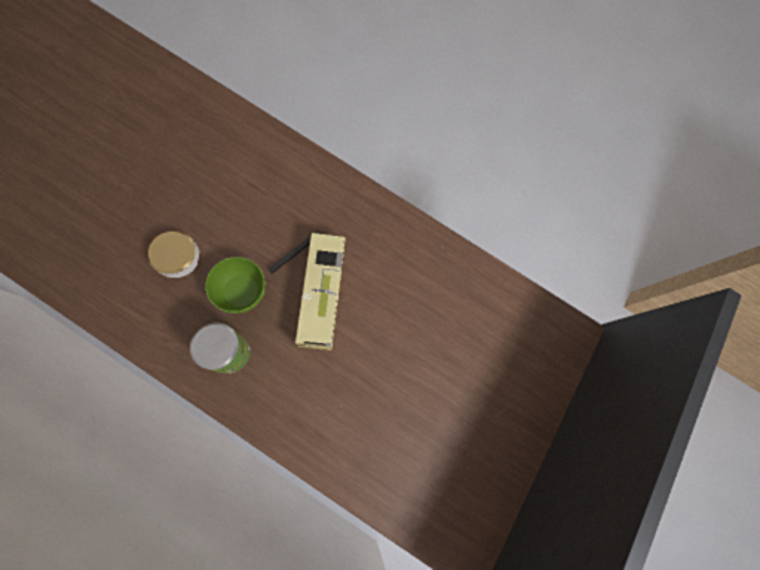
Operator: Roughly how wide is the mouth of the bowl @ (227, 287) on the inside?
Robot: 4 inches
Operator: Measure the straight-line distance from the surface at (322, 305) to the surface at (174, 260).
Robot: 11 inches
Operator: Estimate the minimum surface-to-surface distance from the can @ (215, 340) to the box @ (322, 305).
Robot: 3 inches
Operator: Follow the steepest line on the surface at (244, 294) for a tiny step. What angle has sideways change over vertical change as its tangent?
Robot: 89 degrees
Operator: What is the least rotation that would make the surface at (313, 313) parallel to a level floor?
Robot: 0 degrees
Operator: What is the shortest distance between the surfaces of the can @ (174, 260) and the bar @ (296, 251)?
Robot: 5 inches
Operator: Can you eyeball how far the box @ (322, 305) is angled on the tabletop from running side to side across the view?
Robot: 85 degrees
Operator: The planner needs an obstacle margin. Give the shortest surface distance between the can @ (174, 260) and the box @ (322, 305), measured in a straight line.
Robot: 8 inches
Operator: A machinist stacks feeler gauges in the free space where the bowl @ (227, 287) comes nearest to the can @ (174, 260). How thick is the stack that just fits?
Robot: 2 inches
